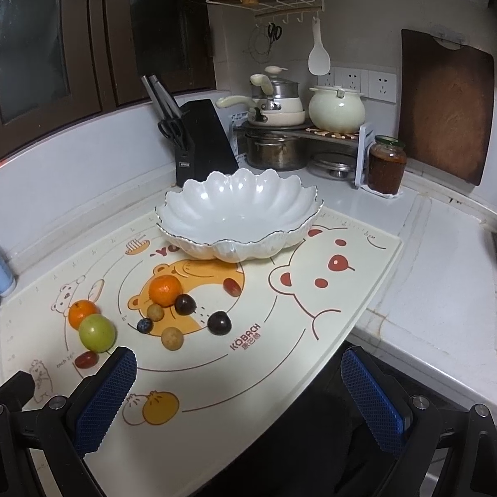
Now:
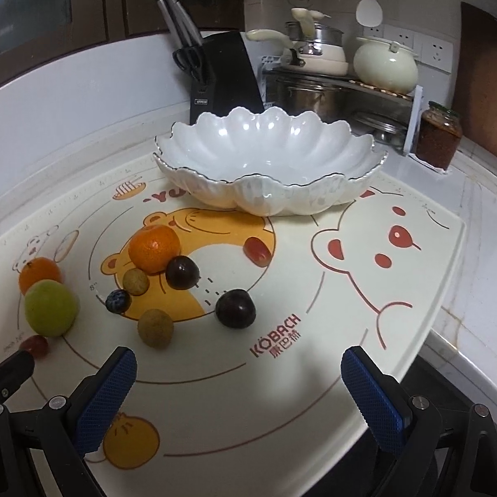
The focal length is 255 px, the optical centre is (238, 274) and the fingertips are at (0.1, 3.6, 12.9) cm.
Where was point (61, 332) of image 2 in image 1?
[106, 349]
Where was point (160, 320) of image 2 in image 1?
[175, 333]
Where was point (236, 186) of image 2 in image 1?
[214, 247]
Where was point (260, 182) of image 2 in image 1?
[228, 244]
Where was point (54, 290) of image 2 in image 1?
[102, 321]
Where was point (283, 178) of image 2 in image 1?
[245, 236]
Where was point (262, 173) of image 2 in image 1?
[229, 238]
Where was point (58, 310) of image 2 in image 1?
[106, 335]
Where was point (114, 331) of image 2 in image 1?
[144, 344]
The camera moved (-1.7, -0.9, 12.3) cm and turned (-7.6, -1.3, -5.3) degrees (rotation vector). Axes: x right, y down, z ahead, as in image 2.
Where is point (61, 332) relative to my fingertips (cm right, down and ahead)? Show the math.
Same point in image 1: (106, 349)
Lens distortion: too large to triangulate
Estimated depth ≈ 17.1 cm
Right of the camera ≈ -14.8 cm
Down from the camera ≈ 4.9 cm
From the fingertips = (right, down, depth) − fingertips = (-14.8, 4.9, 17.1) − (0.1, 3.6, 12.9) = (-14.9, 1.3, 4.2) cm
Between the fingers? no
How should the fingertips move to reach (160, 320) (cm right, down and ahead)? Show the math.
Same point in image 1: (175, 333)
Lens distortion: too large to triangulate
Estimated depth ≈ 16.7 cm
Right of the camera ≈ -5.3 cm
Down from the camera ≈ 3.1 cm
From the fingertips = (right, down, depth) − fingertips = (-5.3, 3.1, 16.7) − (0.1, 3.6, 12.9) = (-5.4, -0.5, 3.8) cm
Between the fingers? no
